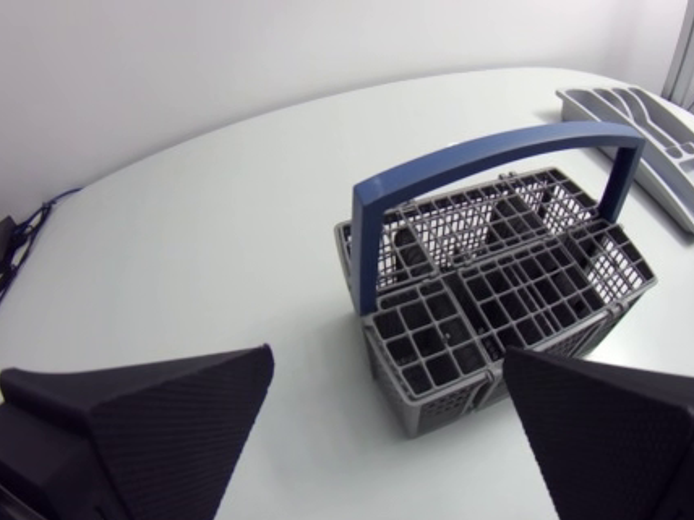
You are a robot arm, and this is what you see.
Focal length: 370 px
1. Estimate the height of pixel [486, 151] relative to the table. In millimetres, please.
218 mm
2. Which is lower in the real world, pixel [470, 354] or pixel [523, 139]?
Pixel [470, 354]
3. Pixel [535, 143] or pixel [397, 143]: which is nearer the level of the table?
Pixel [397, 143]
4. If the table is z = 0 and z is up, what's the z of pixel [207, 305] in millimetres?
0 mm
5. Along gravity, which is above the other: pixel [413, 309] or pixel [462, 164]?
Pixel [462, 164]
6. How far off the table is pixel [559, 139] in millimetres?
219 mm
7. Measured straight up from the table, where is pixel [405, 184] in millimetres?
212 mm
